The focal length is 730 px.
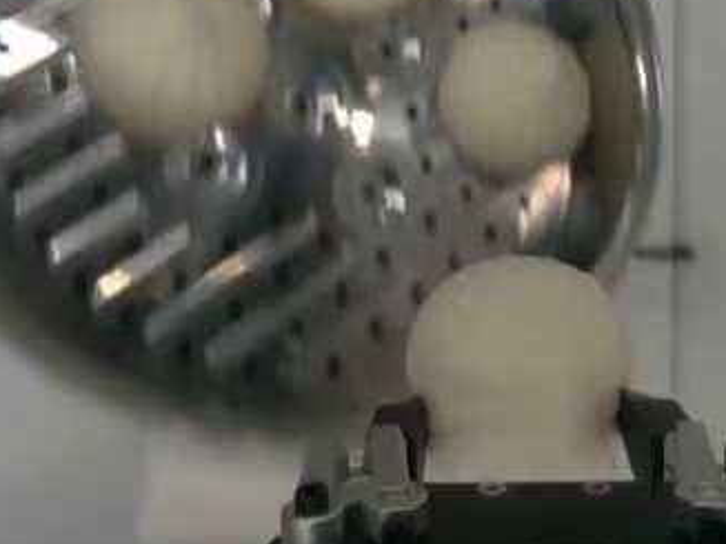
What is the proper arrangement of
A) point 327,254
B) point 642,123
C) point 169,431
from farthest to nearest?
1. point 327,254
2. point 642,123
3. point 169,431

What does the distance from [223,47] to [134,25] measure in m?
0.032

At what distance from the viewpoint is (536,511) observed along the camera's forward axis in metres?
0.151

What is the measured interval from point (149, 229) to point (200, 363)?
59 millimetres

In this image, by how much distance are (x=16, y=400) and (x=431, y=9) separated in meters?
0.309

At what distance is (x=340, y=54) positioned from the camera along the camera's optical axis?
0.353m

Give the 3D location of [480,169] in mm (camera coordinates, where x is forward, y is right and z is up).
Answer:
(356, 59, 50)

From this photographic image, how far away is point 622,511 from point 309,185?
22.7cm

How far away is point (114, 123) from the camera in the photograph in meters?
0.324

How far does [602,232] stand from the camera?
301 millimetres

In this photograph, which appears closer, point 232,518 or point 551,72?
point 232,518

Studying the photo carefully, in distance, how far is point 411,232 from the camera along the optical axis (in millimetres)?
349

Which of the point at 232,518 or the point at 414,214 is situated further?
the point at 414,214

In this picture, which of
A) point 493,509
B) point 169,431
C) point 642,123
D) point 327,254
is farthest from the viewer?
point 327,254

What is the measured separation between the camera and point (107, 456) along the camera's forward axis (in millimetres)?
445

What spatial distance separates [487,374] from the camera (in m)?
0.215

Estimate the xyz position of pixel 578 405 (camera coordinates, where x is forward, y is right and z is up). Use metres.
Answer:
(0.211, 0.064, -0.040)

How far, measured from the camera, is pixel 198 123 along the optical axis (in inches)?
12.27

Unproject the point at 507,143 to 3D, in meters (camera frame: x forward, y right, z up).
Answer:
(0.343, 0.069, 0.062)

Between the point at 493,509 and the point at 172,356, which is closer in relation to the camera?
the point at 493,509

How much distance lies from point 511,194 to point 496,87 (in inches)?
2.08

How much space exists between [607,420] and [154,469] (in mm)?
151

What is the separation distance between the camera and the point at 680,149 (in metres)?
0.557
